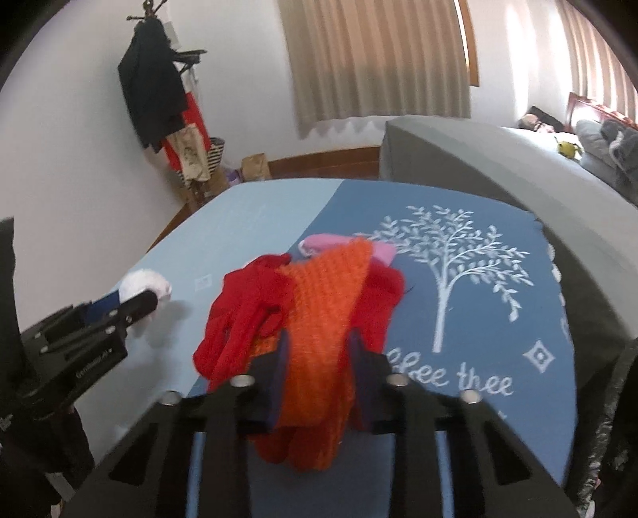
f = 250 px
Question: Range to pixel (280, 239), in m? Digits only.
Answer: 0.302

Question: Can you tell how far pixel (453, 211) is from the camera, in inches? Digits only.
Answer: 11.5

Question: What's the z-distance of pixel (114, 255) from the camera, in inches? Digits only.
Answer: 35.0

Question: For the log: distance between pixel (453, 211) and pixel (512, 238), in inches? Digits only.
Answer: 3.6

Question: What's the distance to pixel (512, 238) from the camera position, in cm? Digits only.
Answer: 23.7

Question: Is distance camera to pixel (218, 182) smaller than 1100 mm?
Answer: no

